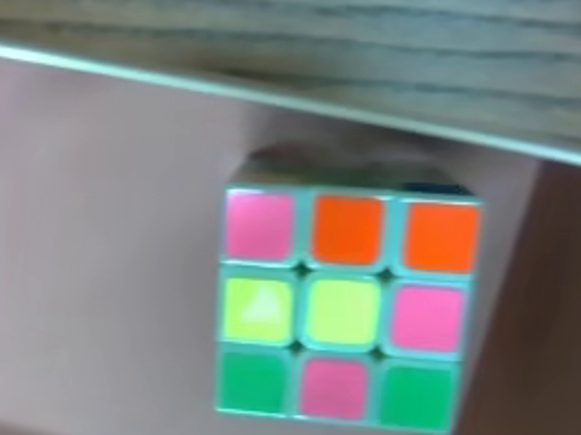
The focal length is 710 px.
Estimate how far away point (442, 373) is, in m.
0.16
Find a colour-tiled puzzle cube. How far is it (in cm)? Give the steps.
Location: (349, 259)
Edges: (221, 291), (463, 315)
Apparent size = √((463 − 221)² + (315 − 291)²) = 243 px
Physical size ≈ 5.4 cm
Depth = focal length × physical size ÷ apparent size = 710 × 5.4 ÷ 243 = 15.8 cm
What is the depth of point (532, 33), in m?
0.19
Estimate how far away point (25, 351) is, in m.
0.24
